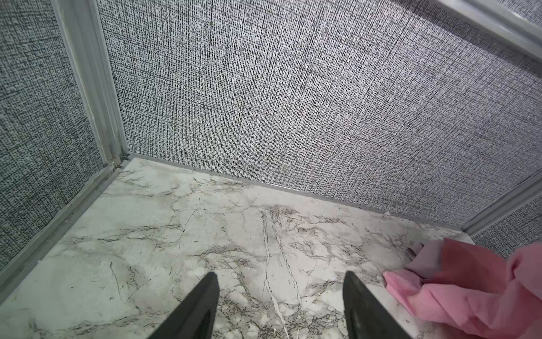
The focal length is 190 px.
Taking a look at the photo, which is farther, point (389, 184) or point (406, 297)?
point (389, 184)

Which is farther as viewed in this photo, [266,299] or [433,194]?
[433,194]

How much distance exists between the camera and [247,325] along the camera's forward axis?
0.304 metres

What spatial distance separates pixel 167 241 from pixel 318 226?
34.4 centimetres

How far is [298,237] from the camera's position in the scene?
45.3cm

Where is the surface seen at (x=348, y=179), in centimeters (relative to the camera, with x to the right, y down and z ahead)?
(21.7, 1.7, 58.9)

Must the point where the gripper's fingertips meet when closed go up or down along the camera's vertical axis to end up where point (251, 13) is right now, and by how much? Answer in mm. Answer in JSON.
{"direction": "up", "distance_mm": 322}

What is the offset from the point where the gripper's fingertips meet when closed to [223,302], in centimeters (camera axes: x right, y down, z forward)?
(-9.0, 15.0, 22.1)

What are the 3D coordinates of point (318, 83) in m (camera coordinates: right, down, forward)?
(0.089, -0.188, 0.421)

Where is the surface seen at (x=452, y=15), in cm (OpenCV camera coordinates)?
(31.9, -27.3, 34.8)

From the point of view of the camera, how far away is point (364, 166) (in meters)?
0.565

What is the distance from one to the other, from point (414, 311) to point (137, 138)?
73.8 cm

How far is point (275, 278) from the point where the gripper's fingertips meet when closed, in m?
0.308

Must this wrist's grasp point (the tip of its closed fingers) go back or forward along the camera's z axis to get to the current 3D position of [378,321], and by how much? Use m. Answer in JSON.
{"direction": "back", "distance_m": 0.031}

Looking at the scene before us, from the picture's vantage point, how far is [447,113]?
0.470m

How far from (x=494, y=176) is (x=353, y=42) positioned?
63.8 centimetres

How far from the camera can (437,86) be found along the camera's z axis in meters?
0.428

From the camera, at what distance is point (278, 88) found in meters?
0.424

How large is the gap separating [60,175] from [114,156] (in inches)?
4.46

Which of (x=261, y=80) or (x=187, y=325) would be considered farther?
(x=261, y=80)

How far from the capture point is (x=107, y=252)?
313mm

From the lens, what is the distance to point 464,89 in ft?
1.427

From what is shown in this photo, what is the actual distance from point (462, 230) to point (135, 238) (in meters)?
1.057

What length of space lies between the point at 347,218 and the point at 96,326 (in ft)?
1.776

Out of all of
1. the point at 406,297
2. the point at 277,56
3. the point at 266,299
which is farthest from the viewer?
the point at 406,297

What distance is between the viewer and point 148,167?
0.458m

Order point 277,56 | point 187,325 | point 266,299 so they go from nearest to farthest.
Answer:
point 187,325, point 266,299, point 277,56
